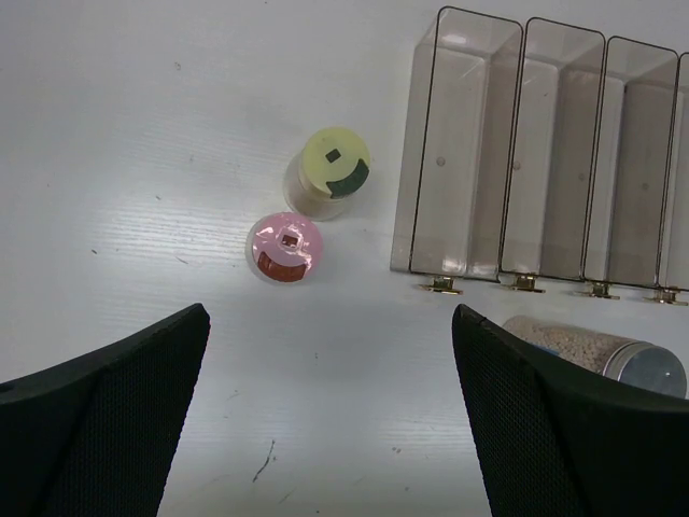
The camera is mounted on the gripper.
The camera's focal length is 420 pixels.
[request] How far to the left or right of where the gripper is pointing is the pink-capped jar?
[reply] 3.5 cm to the left
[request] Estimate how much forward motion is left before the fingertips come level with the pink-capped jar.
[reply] ~10.3 cm
